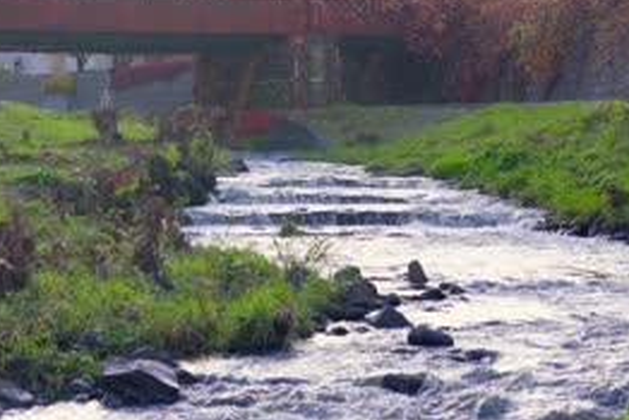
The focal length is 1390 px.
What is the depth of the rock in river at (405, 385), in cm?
1046.9
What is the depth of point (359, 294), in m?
13.699
